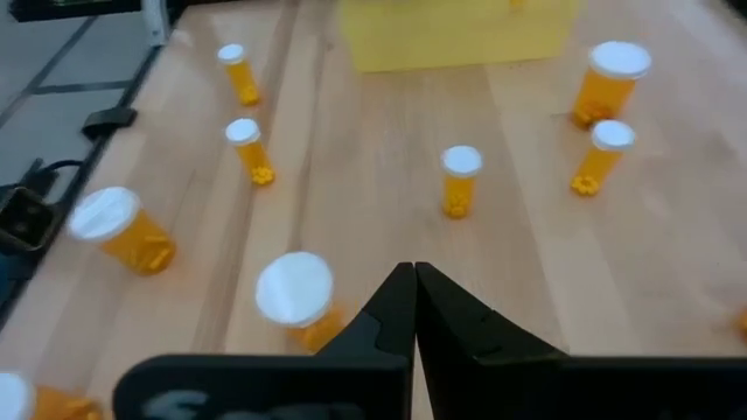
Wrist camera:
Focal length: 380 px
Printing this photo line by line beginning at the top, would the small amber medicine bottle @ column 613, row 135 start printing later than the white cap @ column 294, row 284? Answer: no
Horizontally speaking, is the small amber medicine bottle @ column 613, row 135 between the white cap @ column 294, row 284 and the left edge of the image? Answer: no
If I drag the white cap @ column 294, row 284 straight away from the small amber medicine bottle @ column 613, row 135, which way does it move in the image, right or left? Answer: left
